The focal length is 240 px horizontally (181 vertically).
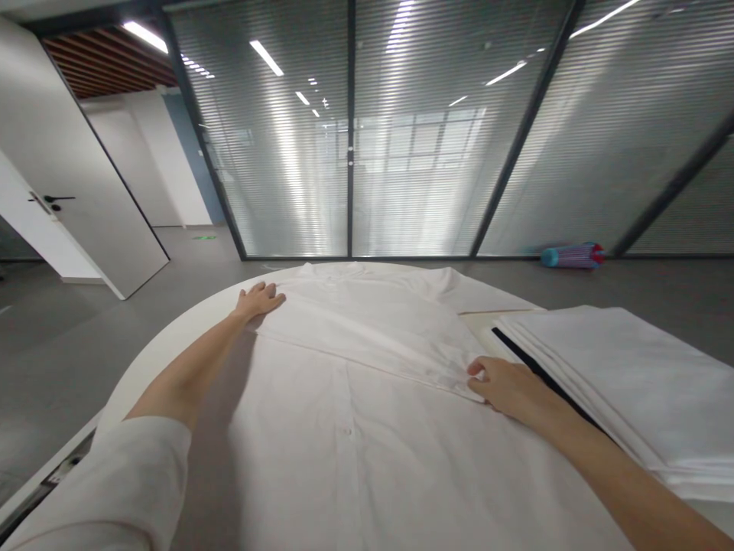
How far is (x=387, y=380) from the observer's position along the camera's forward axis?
37.5cm

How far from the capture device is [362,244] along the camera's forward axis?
162.70 inches

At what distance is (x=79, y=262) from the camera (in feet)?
4.247

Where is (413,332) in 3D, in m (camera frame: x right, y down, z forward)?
(0.081, 0.140, 0.481)

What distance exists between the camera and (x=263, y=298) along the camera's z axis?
519mm

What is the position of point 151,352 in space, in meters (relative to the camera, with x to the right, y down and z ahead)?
(-0.407, 0.197, 0.381)

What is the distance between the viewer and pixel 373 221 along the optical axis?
4.428 metres

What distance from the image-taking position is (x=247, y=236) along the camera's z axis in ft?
11.299

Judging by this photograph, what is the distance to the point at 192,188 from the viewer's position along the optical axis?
3073 millimetres

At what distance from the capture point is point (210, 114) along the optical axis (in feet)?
6.048

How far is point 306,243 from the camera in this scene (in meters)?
4.956

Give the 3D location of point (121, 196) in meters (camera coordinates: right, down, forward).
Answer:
(-2.061, -0.898, 1.641)

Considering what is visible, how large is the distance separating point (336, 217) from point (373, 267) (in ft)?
14.271

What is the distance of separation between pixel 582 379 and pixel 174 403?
1.510ft
